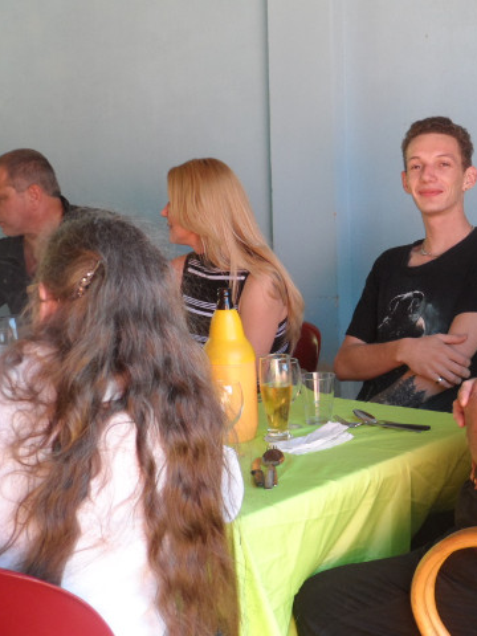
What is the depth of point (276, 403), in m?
2.46
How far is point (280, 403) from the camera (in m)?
2.46
